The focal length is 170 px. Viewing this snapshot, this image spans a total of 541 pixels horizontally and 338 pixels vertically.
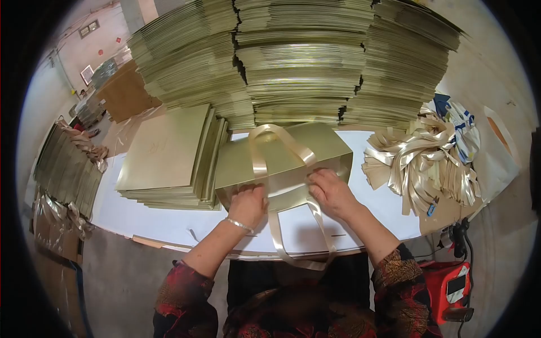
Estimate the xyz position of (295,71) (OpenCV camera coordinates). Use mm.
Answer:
(39, -247, 382)

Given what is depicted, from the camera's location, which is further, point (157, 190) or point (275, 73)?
point (275, 73)

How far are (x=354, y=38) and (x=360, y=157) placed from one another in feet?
1.180

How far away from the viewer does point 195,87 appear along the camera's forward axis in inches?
16.24

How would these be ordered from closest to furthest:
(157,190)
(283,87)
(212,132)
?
(157,190)
(283,87)
(212,132)

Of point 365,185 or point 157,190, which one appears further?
point 365,185

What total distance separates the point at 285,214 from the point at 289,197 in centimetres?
4.6

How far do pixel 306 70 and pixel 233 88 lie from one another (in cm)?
21.0

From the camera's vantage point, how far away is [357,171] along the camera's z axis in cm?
49.5

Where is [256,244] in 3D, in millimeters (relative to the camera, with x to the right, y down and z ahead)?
(-58, 186, 402)

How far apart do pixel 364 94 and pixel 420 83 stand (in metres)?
0.214

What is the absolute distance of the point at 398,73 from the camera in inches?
13.98

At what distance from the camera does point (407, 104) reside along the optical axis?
0.458m

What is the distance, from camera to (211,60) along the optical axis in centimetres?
33.0

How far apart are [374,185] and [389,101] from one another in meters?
0.293

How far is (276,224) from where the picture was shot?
1.351 ft

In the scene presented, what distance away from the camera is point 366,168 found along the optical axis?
1.613 feet

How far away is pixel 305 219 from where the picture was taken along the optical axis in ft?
1.398

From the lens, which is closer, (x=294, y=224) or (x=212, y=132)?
(x=294, y=224)

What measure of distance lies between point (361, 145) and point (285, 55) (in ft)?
1.214

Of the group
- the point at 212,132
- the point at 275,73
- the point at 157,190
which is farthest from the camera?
the point at 212,132

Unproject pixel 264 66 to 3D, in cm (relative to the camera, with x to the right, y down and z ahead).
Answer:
(-3.9, -25.9, 37.0)

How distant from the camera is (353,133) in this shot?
54.1 centimetres
